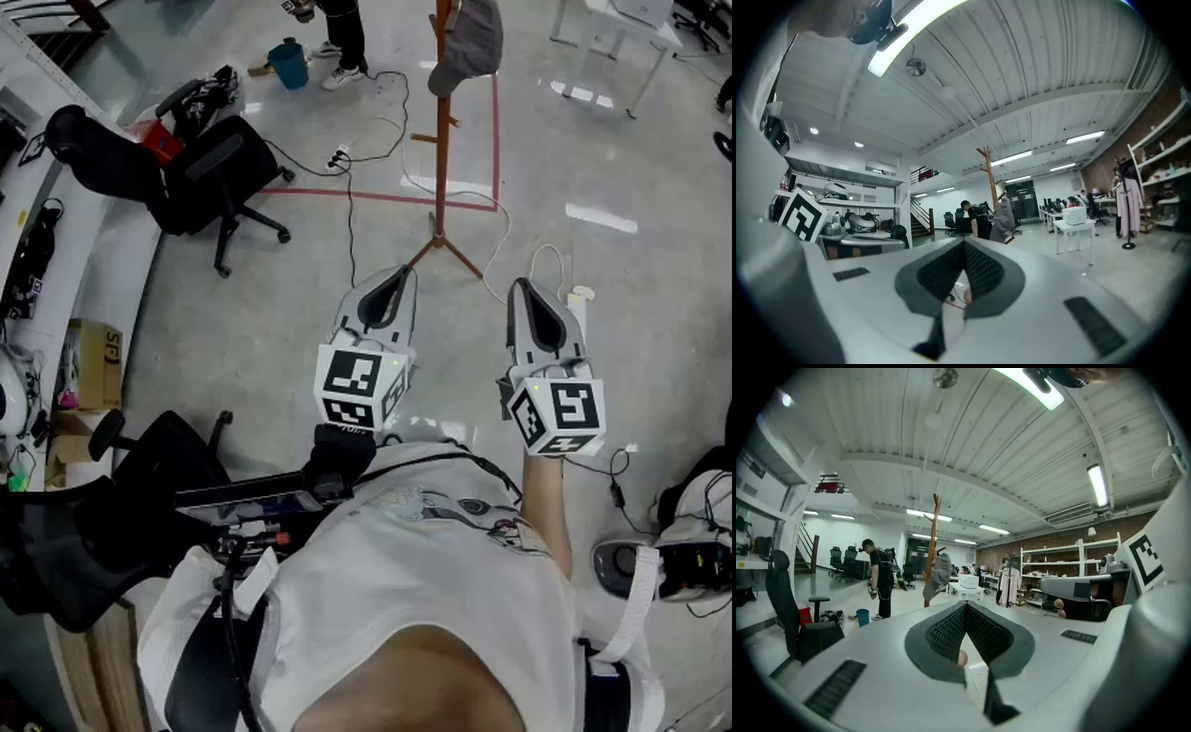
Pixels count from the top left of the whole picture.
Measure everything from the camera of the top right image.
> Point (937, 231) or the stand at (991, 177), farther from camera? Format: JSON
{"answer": "point (937, 231)"}
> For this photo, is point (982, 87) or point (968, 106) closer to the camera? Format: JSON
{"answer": "point (982, 87)"}
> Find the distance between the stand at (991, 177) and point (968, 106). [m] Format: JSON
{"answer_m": 1.52}
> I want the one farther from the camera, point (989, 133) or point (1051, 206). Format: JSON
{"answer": "point (1051, 206)"}
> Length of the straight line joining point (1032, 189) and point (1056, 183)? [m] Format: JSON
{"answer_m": 1.25}
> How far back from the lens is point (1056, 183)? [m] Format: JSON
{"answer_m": 4.13}
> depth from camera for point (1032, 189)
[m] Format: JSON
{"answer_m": 4.91}
